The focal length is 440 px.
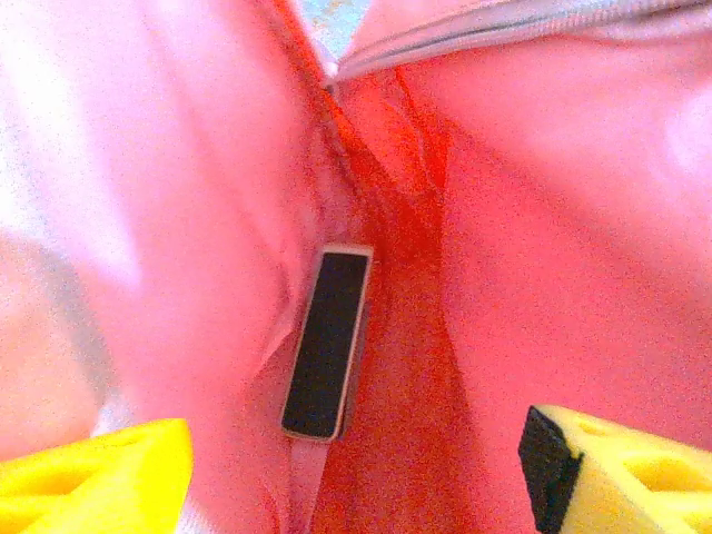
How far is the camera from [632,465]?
7.0cm

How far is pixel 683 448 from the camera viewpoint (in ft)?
0.231

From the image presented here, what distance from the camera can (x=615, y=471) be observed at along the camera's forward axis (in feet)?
0.212

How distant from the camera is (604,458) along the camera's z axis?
2.66 inches

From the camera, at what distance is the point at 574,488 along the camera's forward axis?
2.87 inches

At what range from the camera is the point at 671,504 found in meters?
0.057
